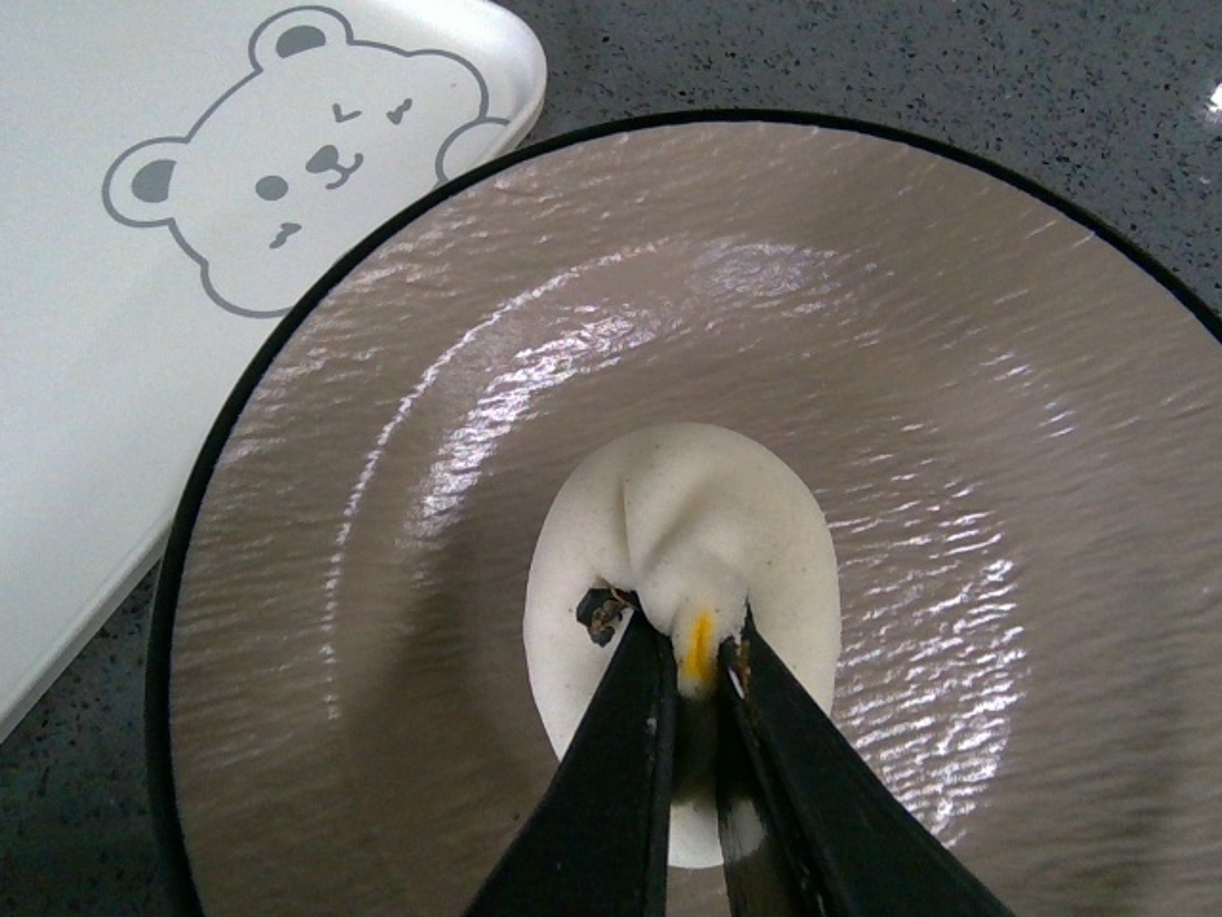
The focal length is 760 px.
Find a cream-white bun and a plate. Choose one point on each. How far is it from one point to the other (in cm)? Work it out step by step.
Cream-white bun: pixel (684, 516), depth ≈ 9.2 cm
Plate: pixel (986, 383), depth ≈ 16.4 cm
Offset across the image ≈ 7.6 cm
Depth offset = 16.4 − 9.2 = 7.2 cm
Distance = √(offset across the image² + depth offset²) = √(7.6² + 7.2²) = 10.5 cm
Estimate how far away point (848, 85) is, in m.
0.236
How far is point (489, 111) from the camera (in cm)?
24.2
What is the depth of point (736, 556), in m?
0.091
